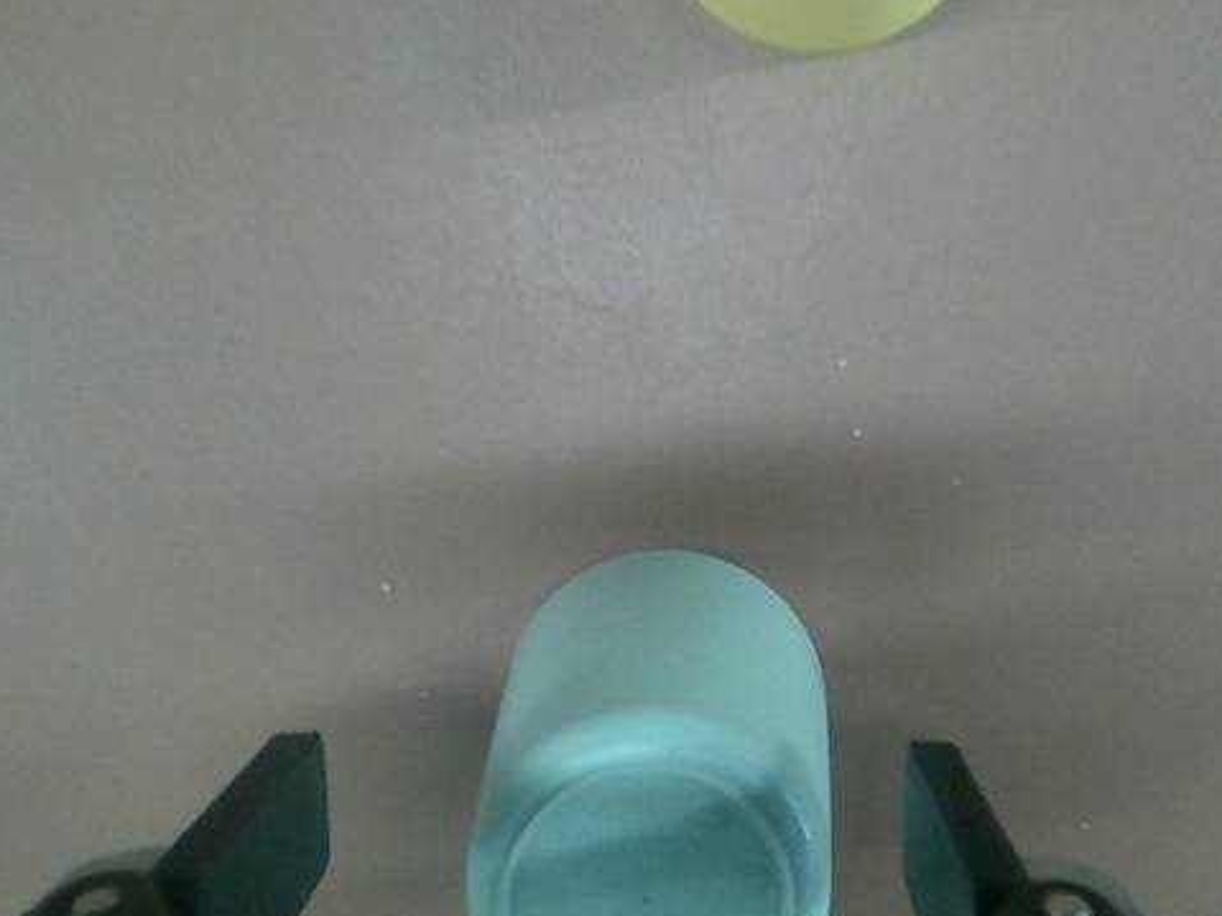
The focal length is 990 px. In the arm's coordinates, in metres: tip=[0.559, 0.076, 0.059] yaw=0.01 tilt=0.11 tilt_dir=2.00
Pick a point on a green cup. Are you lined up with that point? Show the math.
Green cup: pixel (654, 799)
Spot straight below the gripper: (625, 766)
Error right in the image ≈ 0.007 m
Error up in the image ≈ 0.003 m
Image right, in the arm's axes = (cos(yaw), sin(yaw)) = (cos(0.01), sin(0.01)) = (1.000, 0.010)
Image up, in the arm's axes = (-sin(yaw), cos(yaw)) = (-0.010, 1.000)
Move = error right × image right + error up × image up = 0.007 × (1.000, 0.010) + 0.003 × (-0.010, 1.000) = (0.007, 0.003) m
Goal = tip + move = (0.559, 0.076) + (0.007, 0.003) = (0.566, 0.079) m
Length of the move = √(0.007² + 0.003²) = 0.008 m
Lined up (within 0.02 m)? 0.008 < 0.02, so yes
